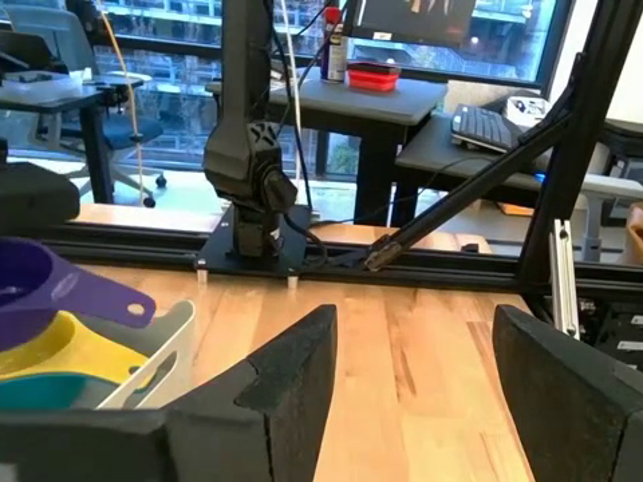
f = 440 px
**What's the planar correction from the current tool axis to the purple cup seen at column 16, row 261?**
left by 24.9 cm, down by 5.2 cm

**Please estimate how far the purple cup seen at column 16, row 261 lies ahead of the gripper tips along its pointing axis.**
16.7 cm

